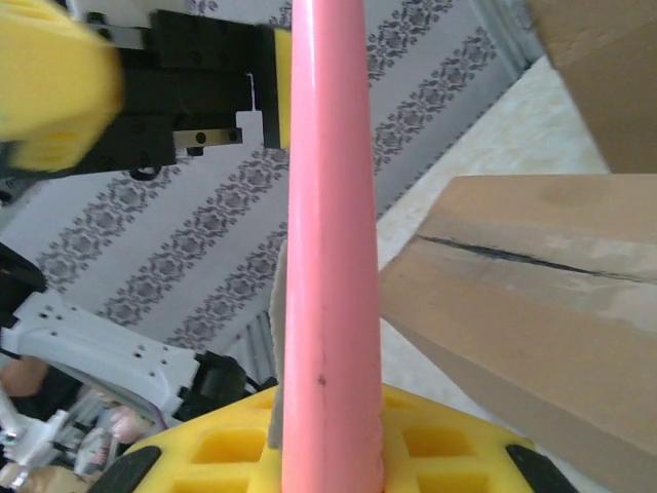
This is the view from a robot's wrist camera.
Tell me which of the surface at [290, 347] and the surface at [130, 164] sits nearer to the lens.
The nearer one is the surface at [290, 347].
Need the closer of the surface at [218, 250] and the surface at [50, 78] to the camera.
The surface at [50, 78], it seems.
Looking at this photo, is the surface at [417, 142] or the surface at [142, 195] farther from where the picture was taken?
The surface at [417, 142] is further.
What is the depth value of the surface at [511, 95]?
I'd say 726 millimetres.
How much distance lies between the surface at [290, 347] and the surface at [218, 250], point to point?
It comes to 753 millimetres.
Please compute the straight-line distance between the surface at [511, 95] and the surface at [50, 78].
They're about 777 millimetres apart.
